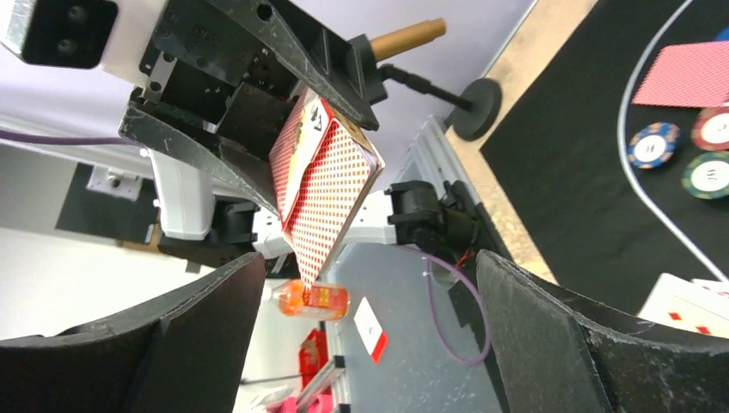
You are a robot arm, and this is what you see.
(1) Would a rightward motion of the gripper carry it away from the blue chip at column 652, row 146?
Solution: No
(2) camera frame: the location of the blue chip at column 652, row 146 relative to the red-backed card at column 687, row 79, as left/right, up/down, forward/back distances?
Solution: Left: 2.9 centimeters, down: 6.4 centimeters and forward: 0.7 centimeters
